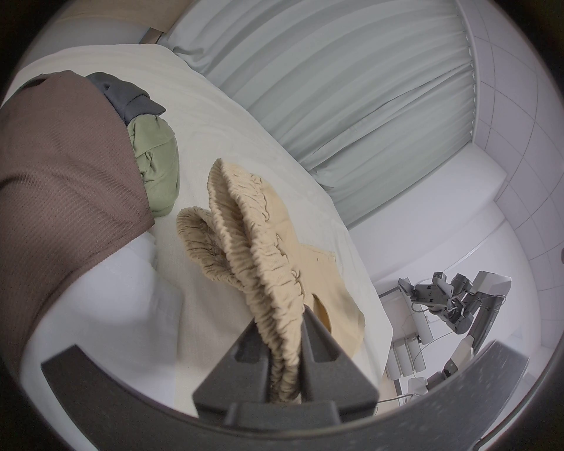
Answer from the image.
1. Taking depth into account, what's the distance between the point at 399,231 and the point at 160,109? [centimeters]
Looks like 241.0 centimeters.
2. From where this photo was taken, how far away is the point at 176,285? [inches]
Somewhere near 4.9 inches.
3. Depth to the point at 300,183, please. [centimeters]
I'd estimate 78.9 centimeters.
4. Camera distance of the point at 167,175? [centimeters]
Estimated at 14.5 centimeters.
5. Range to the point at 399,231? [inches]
The depth is 68.9 inches.
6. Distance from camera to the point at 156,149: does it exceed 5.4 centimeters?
yes
